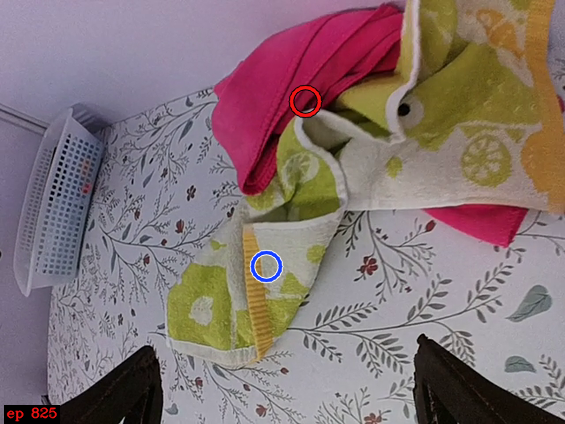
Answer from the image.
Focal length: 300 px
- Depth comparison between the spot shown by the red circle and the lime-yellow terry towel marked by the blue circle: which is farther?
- the lime-yellow terry towel marked by the blue circle
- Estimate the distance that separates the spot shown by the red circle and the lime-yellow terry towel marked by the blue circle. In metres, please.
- roughly 0.120 m
